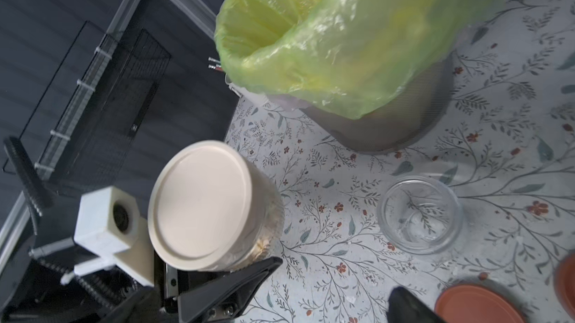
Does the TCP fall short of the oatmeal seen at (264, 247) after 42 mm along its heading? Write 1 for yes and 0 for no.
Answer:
1
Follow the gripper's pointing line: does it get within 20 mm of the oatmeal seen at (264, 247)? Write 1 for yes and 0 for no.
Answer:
0
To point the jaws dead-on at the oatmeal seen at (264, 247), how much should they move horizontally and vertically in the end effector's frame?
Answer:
left 9 mm, down 38 mm
